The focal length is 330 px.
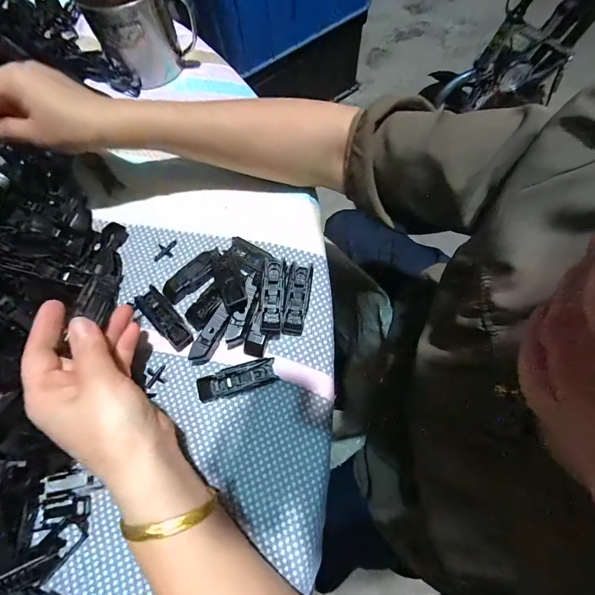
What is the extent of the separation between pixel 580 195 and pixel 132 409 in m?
0.29

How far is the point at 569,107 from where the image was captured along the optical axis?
0.602 ft

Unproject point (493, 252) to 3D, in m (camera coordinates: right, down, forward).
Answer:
(0.141, -0.032, 0.236)

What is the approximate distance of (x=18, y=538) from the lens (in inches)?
9.23

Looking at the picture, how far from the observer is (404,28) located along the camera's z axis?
5.062ft

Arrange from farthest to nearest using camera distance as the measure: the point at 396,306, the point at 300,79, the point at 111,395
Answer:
1. the point at 300,79
2. the point at 396,306
3. the point at 111,395

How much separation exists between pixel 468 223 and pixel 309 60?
55.93 inches

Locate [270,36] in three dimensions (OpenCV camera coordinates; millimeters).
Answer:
(-99, -968, 1218)

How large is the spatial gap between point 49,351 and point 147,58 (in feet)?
1.16

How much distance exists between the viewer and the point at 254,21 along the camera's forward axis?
104.7 centimetres

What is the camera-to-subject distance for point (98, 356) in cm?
20.7

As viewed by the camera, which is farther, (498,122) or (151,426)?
(498,122)

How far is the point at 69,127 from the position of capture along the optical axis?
0.889ft

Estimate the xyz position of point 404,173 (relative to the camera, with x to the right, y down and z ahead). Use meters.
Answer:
(0.091, -0.105, 0.279)

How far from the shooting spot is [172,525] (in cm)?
18.6

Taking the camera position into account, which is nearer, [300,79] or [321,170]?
[321,170]

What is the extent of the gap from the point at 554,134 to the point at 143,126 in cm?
29.8

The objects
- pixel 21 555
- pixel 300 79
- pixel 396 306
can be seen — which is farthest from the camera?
pixel 300 79

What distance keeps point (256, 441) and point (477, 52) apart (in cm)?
207.4

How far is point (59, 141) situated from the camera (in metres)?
0.28

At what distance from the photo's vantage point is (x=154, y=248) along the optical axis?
0.33 metres

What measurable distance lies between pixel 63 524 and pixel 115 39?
0.47 meters

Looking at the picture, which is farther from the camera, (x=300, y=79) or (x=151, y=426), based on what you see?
(x=300, y=79)
